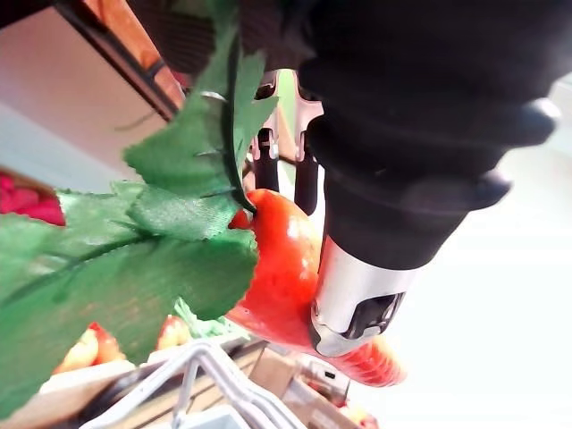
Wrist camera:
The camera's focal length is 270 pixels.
- Tell me the distance from the viewpoint to point [502, 189].
- I'd say 6.4 cm.
- Give me the range from the camera to point [160, 218].
- Looks like 8.1 cm.
- Checking: how far is point [70, 219] from point [168, 155]?
- The distance is about 3.1 cm.
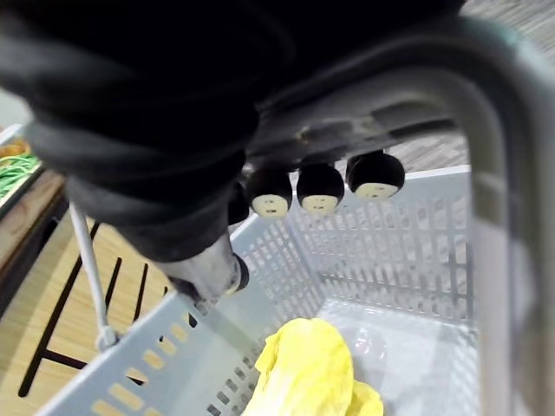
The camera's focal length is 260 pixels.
- Tell me the distance from the viewpoint to point [22, 304].
- I'd say 49.2 cm.
- Give me the range from the camera to point [416, 237].
- Looks like 26.0 cm.
- Checking: how far is point [537, 68] from point [511, 222]?
- The distance is about 2.7 cm.
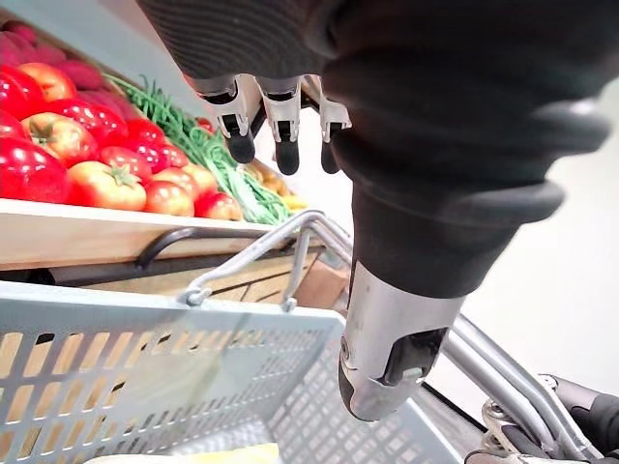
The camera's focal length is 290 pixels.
- Tell me the distance from the viewpoint to point [111, 199].
- I'd say 34.1 cm.
- Give me the range from the camera to point [363, 82].
- Looks like 5.8 cm.
- Checking: how far is point [363, 82] from point [451, 231]?
- The distance is about 4.0 cm.
